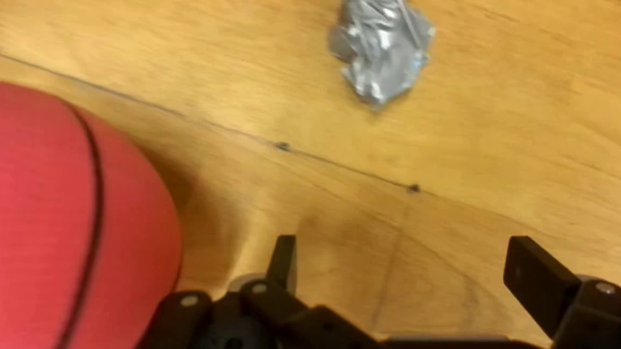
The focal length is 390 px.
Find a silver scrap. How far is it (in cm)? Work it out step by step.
Pixel: (382, 33)
Endpoints: (339, 18), (418, 74)
Size in the image = √((418 − 339)² + (74 − 18)²) = 97 px
Actual size ≈ 4.4 cm
Depth = focal length × actual size ÷ size in the image = 390 × 4.4 ÷ 97 = 17.7 cm
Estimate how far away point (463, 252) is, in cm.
19.1
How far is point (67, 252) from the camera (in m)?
0.095
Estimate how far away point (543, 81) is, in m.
0.190
